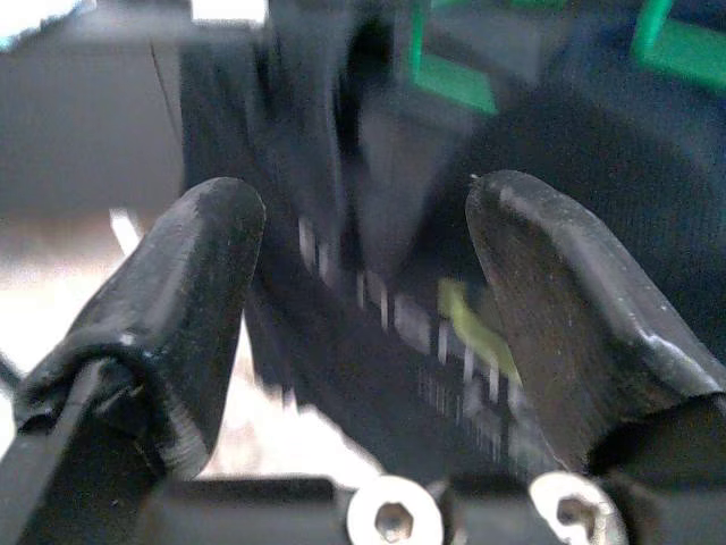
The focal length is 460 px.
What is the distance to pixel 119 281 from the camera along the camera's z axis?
0.201 ft

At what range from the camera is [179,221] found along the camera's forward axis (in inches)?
2.77

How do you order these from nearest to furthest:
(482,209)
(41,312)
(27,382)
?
(27,382)
(482,209)
(41,312)

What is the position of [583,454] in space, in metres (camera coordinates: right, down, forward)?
(0.032, 0.027, 0.065)

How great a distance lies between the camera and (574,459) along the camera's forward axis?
6.7 centimetres

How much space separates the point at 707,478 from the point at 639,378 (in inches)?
0.59

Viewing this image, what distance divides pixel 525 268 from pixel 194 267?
0.167ft

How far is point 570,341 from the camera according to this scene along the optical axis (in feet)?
0.213

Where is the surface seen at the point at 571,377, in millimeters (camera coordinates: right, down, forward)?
(30, 16, 65)

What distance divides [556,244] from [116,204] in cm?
93.7

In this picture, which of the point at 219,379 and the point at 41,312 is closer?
the point at 219,379

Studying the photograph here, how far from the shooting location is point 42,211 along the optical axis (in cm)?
85.7

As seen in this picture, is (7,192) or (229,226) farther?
(7,192)

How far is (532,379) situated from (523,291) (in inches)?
0.58

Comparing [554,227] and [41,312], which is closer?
[554,227]

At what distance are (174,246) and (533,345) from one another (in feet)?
0.188

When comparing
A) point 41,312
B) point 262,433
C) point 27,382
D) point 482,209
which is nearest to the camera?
point 27,382

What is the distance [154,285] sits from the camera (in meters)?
0.060

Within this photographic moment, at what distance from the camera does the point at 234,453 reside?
790mm

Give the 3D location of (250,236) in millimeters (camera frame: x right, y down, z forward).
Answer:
(-21, -6, 86)

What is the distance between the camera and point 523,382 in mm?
79

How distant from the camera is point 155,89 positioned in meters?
0.722

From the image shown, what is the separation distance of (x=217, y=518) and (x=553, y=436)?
0.050 meters
